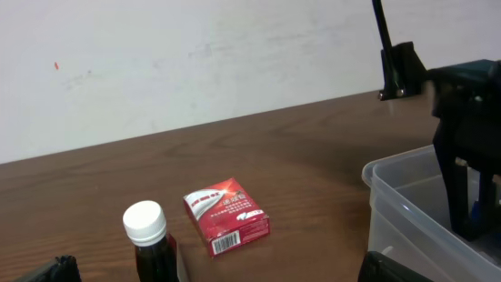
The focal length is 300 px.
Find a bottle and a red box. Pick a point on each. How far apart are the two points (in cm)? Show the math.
Bottle: at (162, 274), depth ≈ 23.1 cm
Red box: at (229, 218), depth ≈ 31.6 cm
Offset in the image plane ≈ 6.4 cm
Depth offset = 31.6 − 23.1 = 8.5 cm
Total distance = √(offset in the image plane² + depth offset²) = √(6.4² + 8.5²) = 10.6 cm
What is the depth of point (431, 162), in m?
0.264
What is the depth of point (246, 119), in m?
0.607
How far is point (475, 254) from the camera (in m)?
0.166
